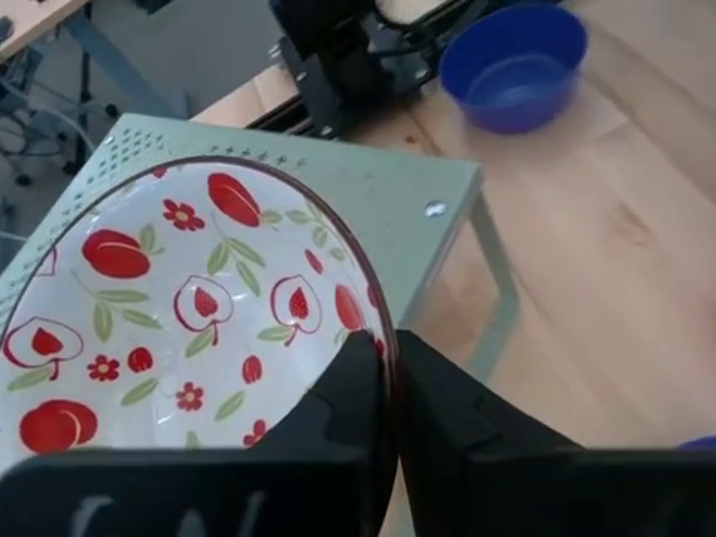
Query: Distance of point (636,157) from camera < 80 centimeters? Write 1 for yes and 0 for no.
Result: 1
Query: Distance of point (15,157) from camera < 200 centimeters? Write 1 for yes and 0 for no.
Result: 0
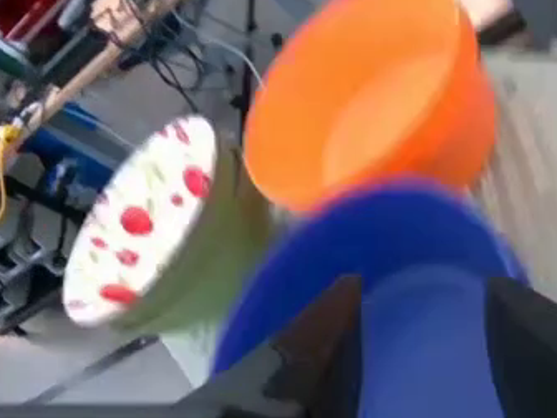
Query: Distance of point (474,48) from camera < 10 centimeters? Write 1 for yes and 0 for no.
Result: 0
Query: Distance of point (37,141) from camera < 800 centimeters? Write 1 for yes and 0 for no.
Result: 1
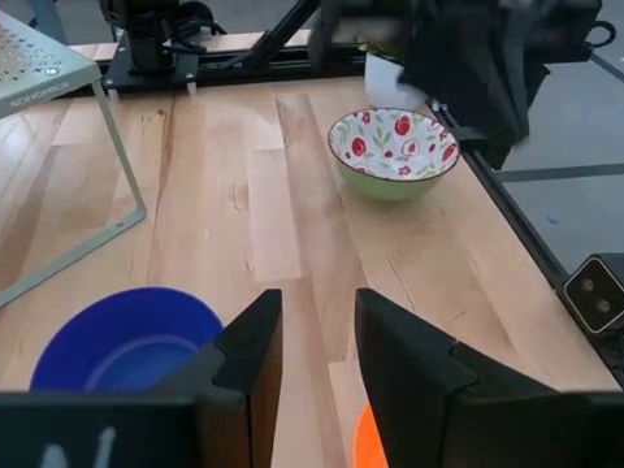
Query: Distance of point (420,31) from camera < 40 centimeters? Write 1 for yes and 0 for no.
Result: 1
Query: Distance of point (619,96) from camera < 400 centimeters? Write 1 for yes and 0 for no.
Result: 1
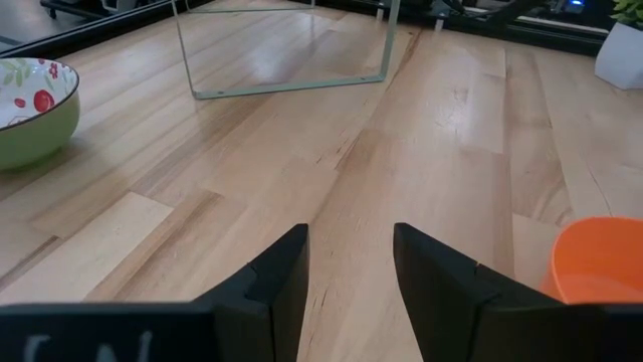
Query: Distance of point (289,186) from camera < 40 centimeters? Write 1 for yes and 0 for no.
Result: 1
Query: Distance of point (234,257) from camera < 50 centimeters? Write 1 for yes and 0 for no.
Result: 1
